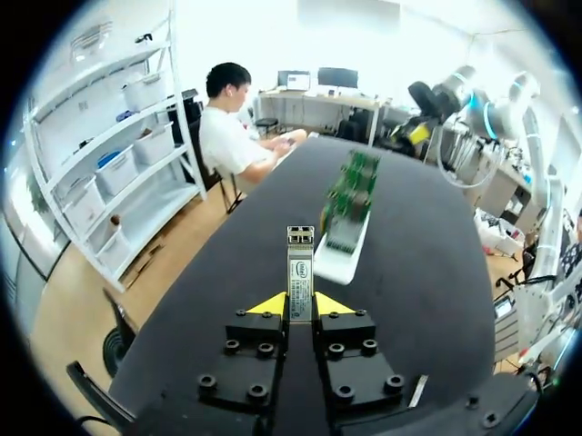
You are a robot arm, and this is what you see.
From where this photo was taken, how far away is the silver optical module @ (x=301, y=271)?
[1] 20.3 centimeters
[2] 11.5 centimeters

[2] 11.5 centimeters

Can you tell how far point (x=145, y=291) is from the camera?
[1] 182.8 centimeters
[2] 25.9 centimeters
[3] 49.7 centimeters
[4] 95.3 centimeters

[4] 95.3 centimeters

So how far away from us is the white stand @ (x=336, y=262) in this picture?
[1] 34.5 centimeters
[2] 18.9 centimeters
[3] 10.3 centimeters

[1] 34.5 centimeters

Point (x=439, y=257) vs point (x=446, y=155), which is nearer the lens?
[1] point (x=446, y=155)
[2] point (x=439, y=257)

[2] point (x=439, y=257)

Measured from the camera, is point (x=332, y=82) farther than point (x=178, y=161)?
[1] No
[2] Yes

[2] Yes

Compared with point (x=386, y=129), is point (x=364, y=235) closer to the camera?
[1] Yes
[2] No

[1] Yes

